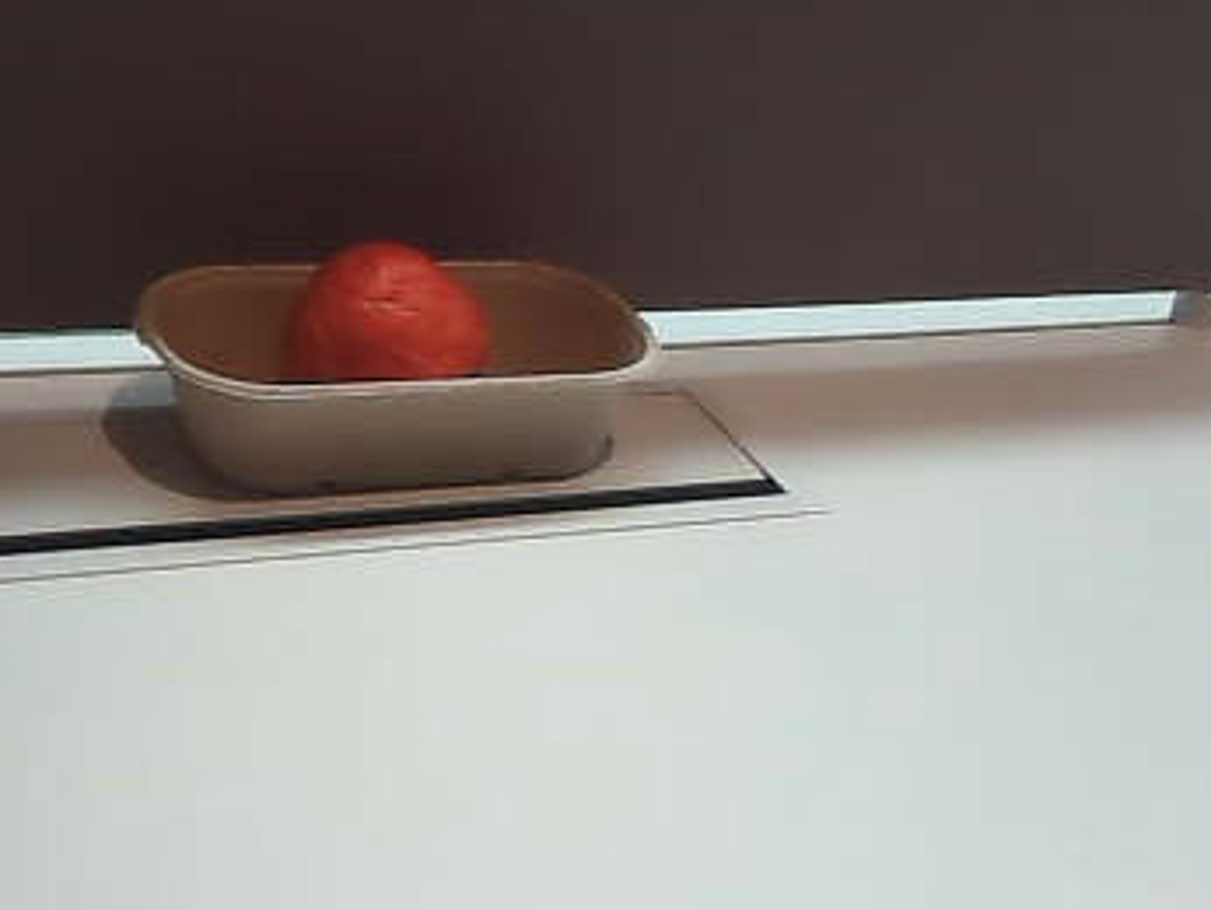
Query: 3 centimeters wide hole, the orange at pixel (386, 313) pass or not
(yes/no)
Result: no
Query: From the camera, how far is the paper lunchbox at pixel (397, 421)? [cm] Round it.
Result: 55 centimeters, roughly.
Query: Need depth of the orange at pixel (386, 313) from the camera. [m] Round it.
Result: Depth: 0.55 meters.
